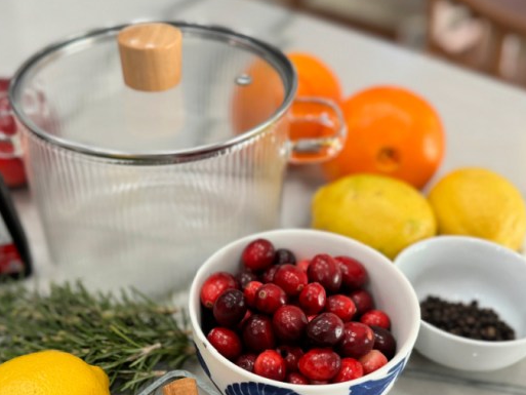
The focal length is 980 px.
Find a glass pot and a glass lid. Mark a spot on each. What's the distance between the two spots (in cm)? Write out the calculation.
Glass pot: at (159, 149), depth: about 59.2 cm
Glass lid: at (161, 116), depth: about 59.4 cm
Gap in the image plane: about 2.0 cm
Depth gap = 59.4 - 59.2 = 0.2 cm
Total distance = sqrt(gap in the image plane^2 + depth gap^2) = sqrt(2.0^2 + 0.2^2) = 2.0 cm
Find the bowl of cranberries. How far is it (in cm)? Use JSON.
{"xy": [301, 325], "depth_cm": 49.5}
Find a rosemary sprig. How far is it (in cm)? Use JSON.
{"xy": [28, 329], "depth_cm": 56.3}
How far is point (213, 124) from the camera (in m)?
0.631
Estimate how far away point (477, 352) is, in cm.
53.2
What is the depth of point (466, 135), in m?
0.742
